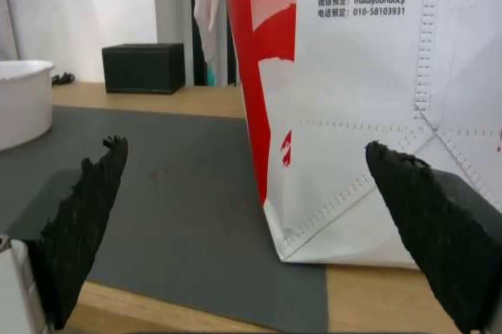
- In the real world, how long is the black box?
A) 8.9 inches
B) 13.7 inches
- A
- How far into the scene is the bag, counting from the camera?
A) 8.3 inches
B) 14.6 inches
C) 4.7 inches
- A
